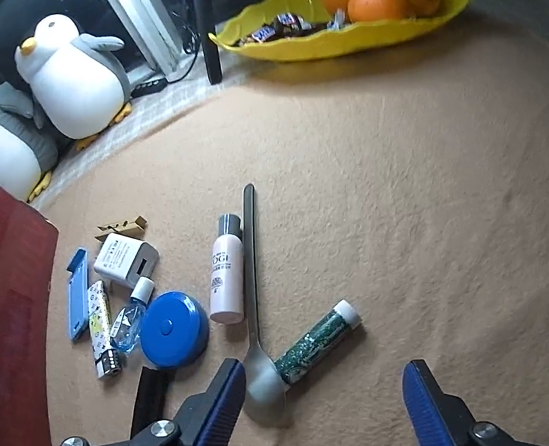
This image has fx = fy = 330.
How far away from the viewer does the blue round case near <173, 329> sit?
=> about 19.3 cm
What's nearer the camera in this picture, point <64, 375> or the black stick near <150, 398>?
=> the black stick near <150, 398>
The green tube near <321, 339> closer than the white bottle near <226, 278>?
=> yes
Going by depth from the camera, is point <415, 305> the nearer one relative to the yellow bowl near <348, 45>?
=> yes
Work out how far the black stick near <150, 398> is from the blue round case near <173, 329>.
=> about 4.8 cm
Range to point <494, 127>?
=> about 21.5 cm
